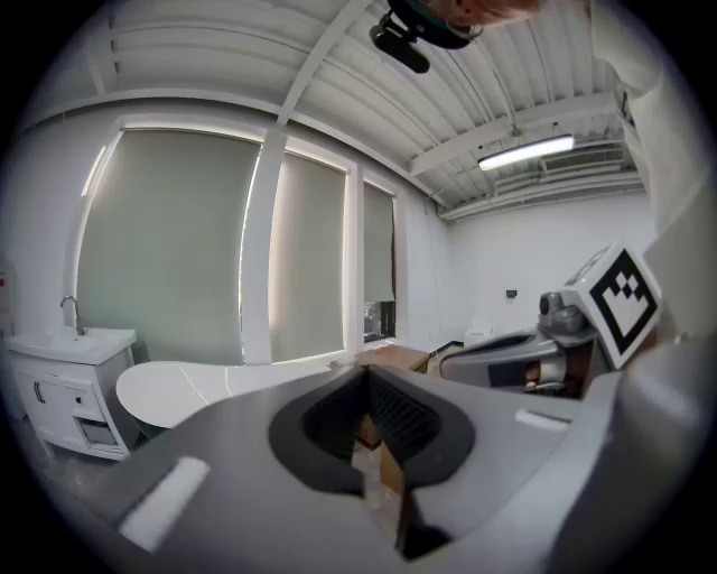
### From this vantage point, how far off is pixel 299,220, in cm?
The depth is 149.4 cm.

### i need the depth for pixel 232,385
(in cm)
That's 88.4 cm.

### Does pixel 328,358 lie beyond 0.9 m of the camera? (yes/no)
yes

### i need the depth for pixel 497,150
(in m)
Its depth is about 1.500 m.

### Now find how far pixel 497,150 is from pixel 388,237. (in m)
Best guess: 1.945 m.

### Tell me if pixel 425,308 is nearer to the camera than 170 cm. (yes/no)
no

